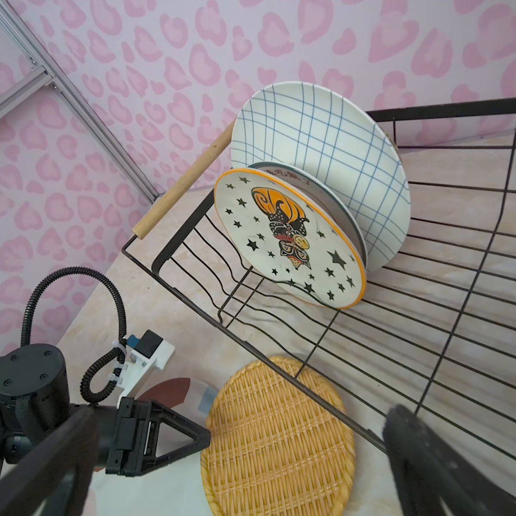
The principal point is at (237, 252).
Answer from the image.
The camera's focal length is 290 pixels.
What translation, in inches, carries the fingertip point onto the light wooden bar handle? Express it along the camera axes: x right, y down, z forward.
=> (-3.8, -4.7, 11.4)
